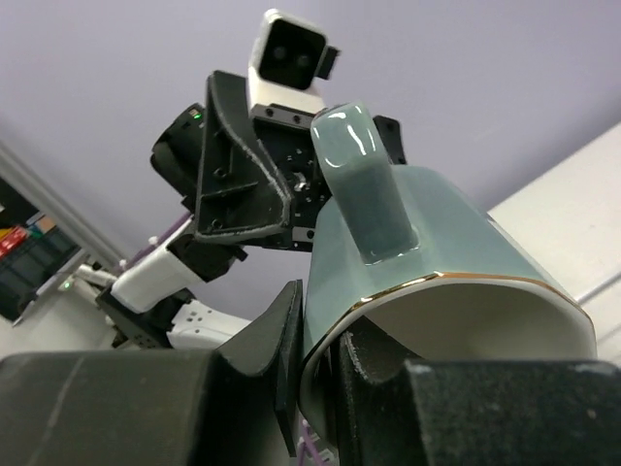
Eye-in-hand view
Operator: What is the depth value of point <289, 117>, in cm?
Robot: 25.9
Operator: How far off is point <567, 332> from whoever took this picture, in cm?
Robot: 11.8
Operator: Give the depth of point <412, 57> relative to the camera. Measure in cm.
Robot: 64.6
